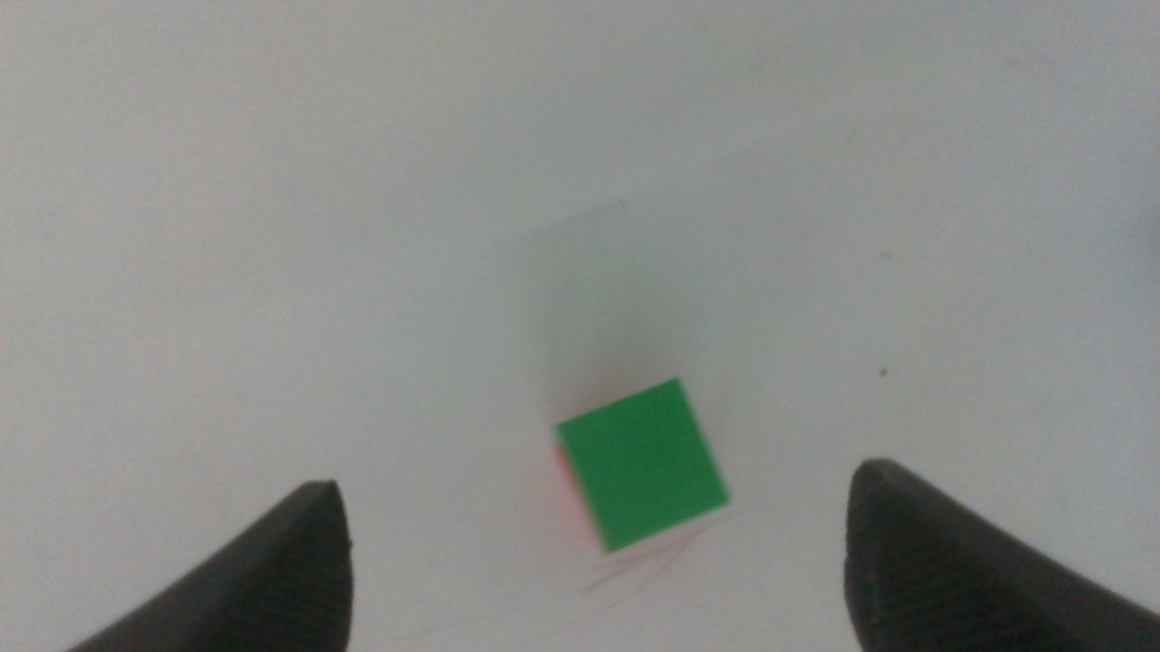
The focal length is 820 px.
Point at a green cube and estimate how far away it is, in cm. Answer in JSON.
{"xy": [644, 460], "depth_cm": 28.5}
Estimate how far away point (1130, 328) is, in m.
0.41
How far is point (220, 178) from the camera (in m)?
0.42
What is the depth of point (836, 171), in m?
0.43
